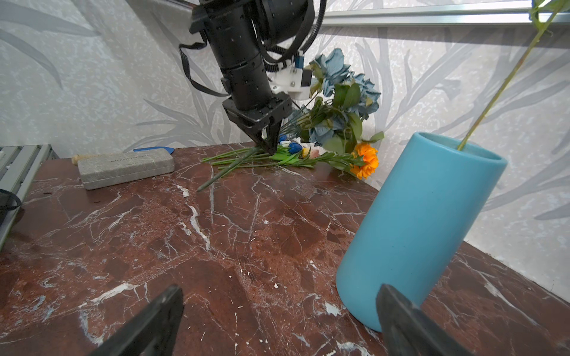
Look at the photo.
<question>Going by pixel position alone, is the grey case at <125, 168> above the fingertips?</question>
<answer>Yes.</answer>
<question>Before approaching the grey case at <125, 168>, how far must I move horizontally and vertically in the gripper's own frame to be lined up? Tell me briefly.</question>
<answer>Move 0.306 metres to the left and 0.077 metres down.</answer>
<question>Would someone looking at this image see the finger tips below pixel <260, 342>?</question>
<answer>No.</answer>
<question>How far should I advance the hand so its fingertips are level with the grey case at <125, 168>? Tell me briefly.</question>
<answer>0.317 metres forward.</answer>
